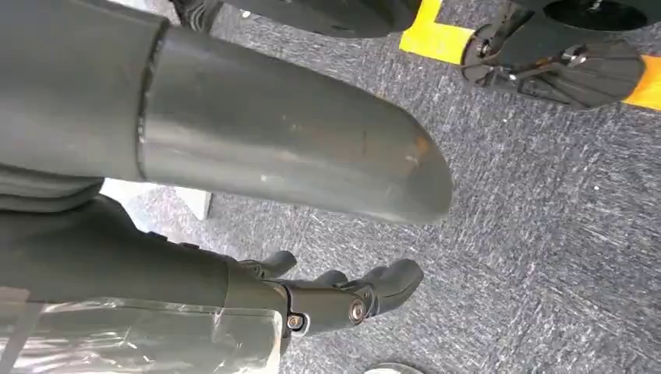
the spot at x=625, y=146 distance from viewpoint	471 millimetres.
range to the spot at x=514, y=227	579 millimetres.
proximity winner the spot at x=619, y=163 vs the spot at x=272, y=47	The spot at x=619, y=163.
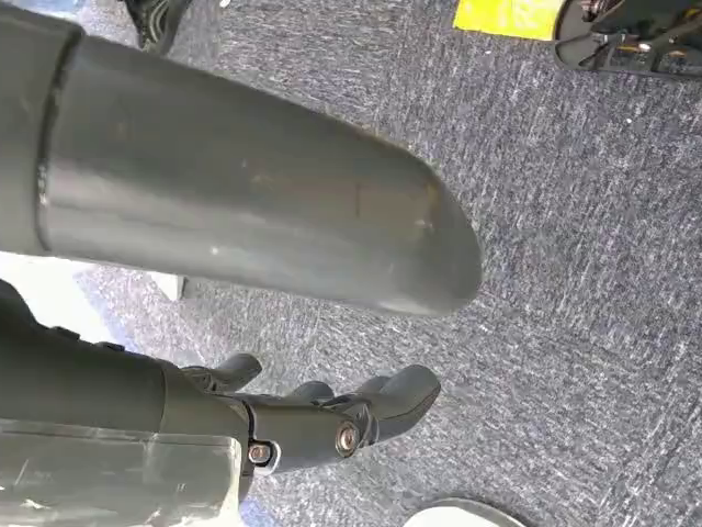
the spot at x=572, y=281 distance from viewpoint	607 millimetres.
range to the spot at x=420, y=83	721 millimetres.
proximity winner the spot at x=532, y=75 vs the spot at x=682, y=48	The spot at x=682, y=48.
